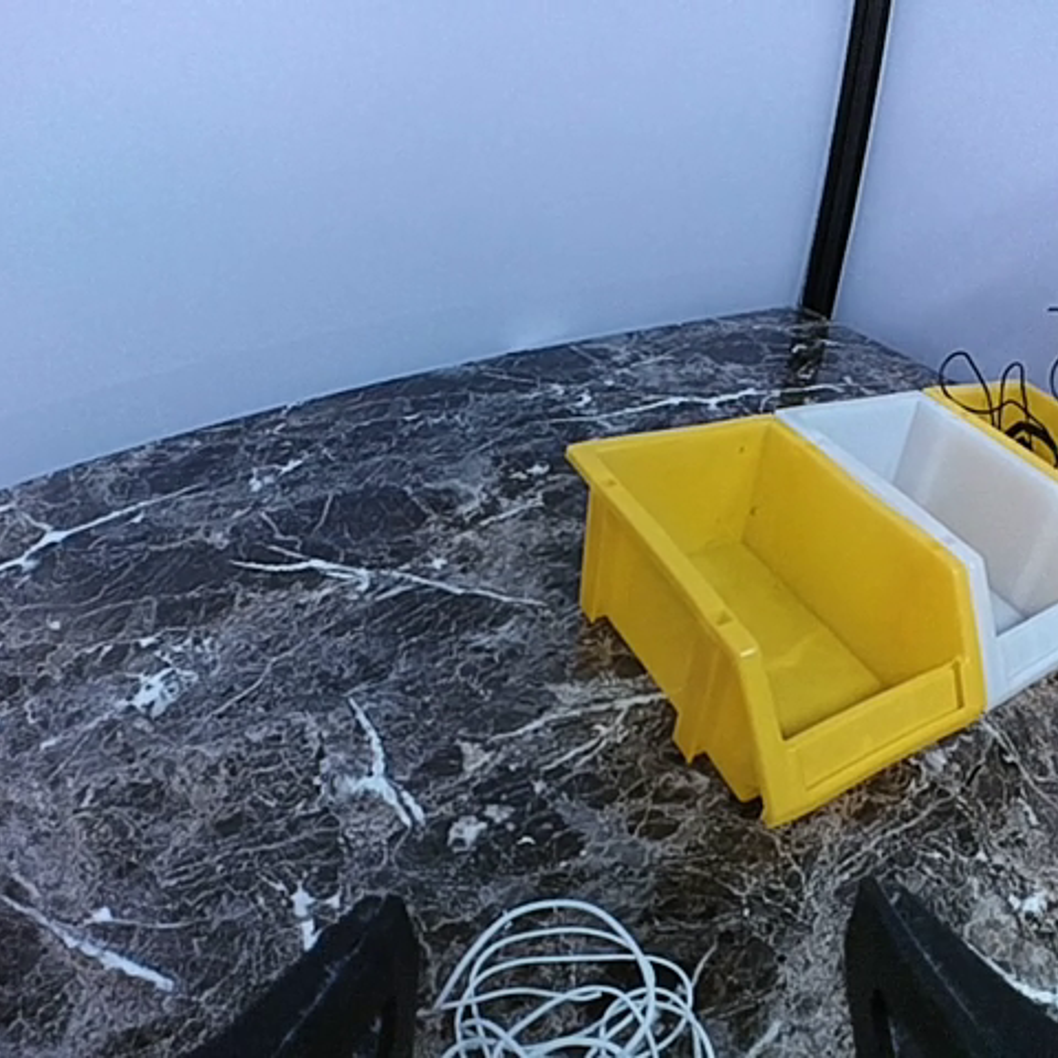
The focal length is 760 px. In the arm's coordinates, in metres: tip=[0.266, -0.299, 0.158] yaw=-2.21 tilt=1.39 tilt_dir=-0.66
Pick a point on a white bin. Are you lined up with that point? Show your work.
White bin: pixel (1023, 534)
Going straight down, the gripper lands: below the image
Gap right in the image ≈ 0.231 m
Gap up in the image ≈ 0.265 m
Image right, in the arm's axes = (cos(yaw), sin(yaw)) = (cos(-2.21), sin(-2.21)) = (-0.597, -0.803)
Image up, in the arm's axes = (-sin(yaw), cos(yaw)) = (0.803, -0.597)
Move = gap right × image right + gap up × image up = 0.231 × (-0.597, -0.803) + 0.265 × (0.803, -0.597) = (0.075, -0.344) m
Goal = tip + move = (0.266, -0.299) + (0.075, -0.344) = (0.341, -0.643) m
Distance to move = √(0.075² + (-0.344)²) = 0.352 m
Lined up (within 0.02 m)? 0.352 ≥ 0.02, so no
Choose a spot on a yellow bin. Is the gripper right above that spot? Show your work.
Yellow bin: pixel (799, 618)
Going straight down, the gripper lands: below the image
Gap right in the image ≈ 0.101 m
Gap up in the image ≈ 0.237 m
Image right, in the arm's axes = (cos(yaw), sin(yaw)) = (cos(-2.21), sin(-2.21)) = (-0.597, -0.803)
Image up, in the arm's axes = (-sin(yaw), cos(yaw)) = (0.803, -0.597)
Move = gap right × image right + gap up × image up = 0.101 × (-0.597, -0.803) + 0.237 × (0.803, -0.597) = (0.130, -0.223) m
Goal = tip + move = (0.266, -0.299) + (0.130, -0.223) = (0.396, -0.522) m
Distance to move = √(0.130² + (-0.223)²) = 0.258 m
Lined up (within 0.02 m)? 0.258 ≥ 0.02, so no
